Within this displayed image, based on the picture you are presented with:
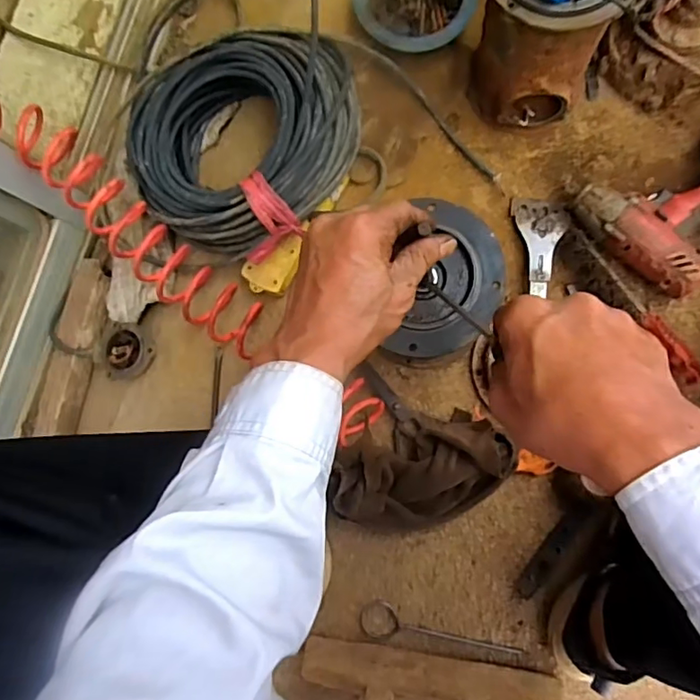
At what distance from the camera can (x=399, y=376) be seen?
2.236 ft

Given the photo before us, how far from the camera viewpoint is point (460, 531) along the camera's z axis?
25.76 inches

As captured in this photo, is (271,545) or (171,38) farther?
(171,38)

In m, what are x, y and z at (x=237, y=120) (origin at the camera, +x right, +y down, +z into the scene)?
(-0.148, -0.302, 0.734)

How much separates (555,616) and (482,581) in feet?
0.275

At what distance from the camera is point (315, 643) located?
0.647 metres

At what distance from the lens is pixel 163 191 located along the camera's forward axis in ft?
2.150

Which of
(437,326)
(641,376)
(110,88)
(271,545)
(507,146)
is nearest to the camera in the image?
(641,376)

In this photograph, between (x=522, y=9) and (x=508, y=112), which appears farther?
(x=508, y=112)

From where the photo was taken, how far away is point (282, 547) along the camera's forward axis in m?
0.303

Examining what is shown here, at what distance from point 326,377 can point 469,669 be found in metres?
0.467

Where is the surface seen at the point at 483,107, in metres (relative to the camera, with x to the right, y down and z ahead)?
(0.164, -0.299, 0.687)

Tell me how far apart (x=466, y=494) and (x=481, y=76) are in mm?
496

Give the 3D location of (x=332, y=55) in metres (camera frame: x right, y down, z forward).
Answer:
(-0.022, -0.364, 0.688)

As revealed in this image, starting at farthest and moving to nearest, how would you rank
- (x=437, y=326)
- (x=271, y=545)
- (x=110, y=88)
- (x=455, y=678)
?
(x=110, y=88), (x=455, y=678), (x=437, y=326), (x=271, y=545)

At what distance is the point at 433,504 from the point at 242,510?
400mm

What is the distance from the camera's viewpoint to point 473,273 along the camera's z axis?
50.0 centimetres

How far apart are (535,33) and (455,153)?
0.562ft

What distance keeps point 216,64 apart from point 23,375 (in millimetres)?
474

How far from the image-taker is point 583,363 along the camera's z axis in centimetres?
26.0

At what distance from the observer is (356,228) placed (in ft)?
1.075

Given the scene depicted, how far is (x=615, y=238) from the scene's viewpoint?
0.631 metres

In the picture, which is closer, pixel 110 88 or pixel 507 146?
pixel 507 146
